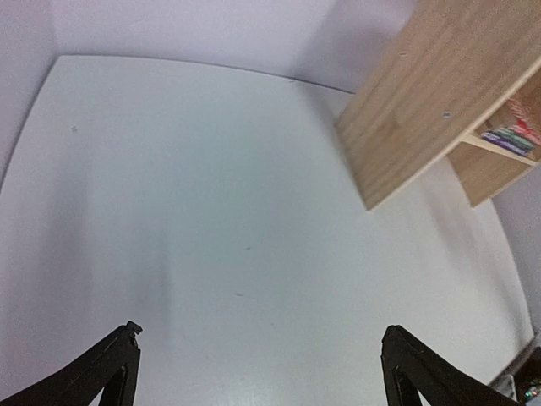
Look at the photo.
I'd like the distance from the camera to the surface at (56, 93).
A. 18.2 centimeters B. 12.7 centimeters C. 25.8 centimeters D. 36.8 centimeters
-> D. 36.8 centimeters
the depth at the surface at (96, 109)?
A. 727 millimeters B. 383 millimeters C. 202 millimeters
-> B. 383 millimeters
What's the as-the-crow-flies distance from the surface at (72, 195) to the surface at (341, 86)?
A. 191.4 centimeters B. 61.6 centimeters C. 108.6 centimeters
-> B. 61.6 centimeters
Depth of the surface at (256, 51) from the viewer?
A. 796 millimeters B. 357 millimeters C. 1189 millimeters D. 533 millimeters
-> D. 533 millimeters
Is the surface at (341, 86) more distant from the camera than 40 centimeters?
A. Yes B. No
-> A. Yes
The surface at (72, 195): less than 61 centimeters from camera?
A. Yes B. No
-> A. Yes
